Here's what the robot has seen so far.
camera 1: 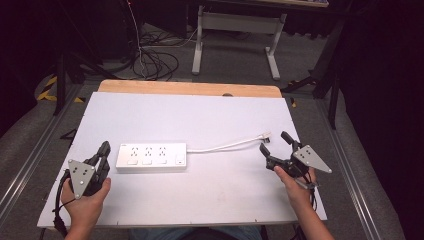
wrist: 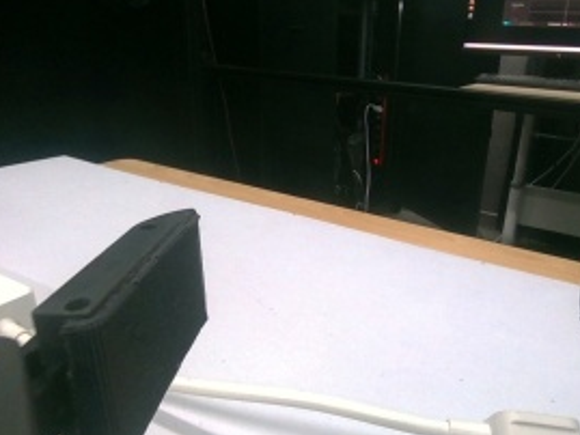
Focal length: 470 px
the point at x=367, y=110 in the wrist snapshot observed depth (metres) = 2.154
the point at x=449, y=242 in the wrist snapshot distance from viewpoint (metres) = 0.472
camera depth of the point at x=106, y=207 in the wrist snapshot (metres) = 0.515
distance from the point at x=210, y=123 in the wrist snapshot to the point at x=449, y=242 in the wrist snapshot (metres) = 1.355
